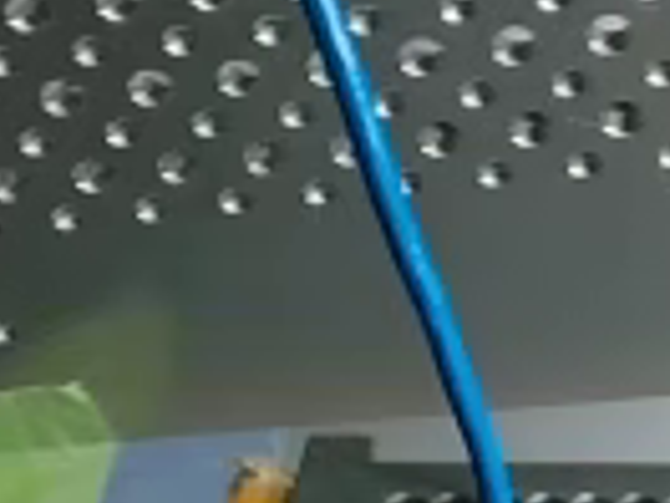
The surface at <230, 231> and the surface at <159, 495> sit about 22 cm from each other.
The camera sees the surface at <159, 495> at a depth of 56 cm.
The surface at <230, 231> appears at a camera distance of 36 cm.
Between the surface at <93, 73> and the surface at <423, 485>, the greater distance from the camera belongs to the surface at <93, 73>.
